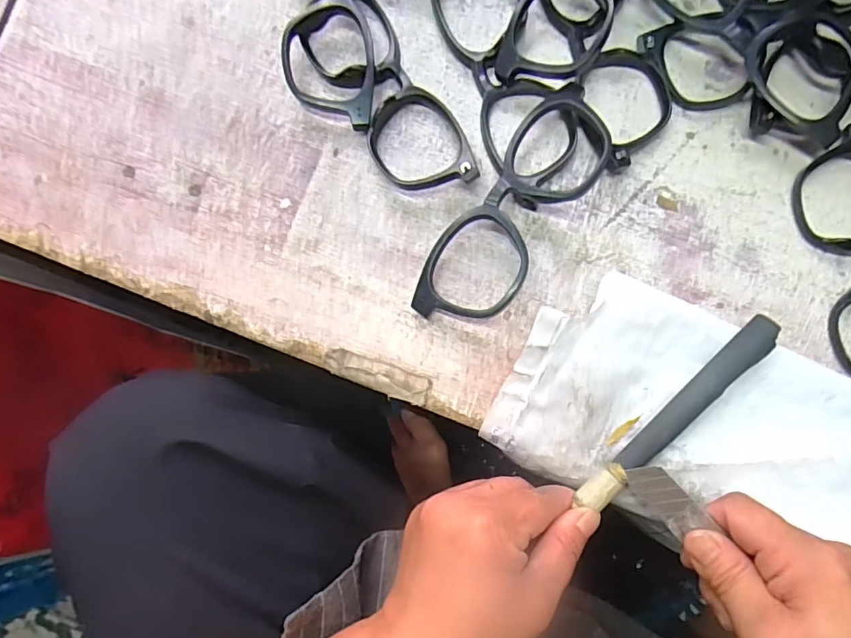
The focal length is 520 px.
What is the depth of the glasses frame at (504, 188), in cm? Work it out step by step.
Edge pixels: (568, 85), (483, 319)
Real size ≈ 12.7 cm
Apparent size = √((568 - 483)² + (319 - 85)²) = 249 px
Distance from the camera = focal length × real size / apparent size = 520 × 12.7 / 249 = 26.5 cm
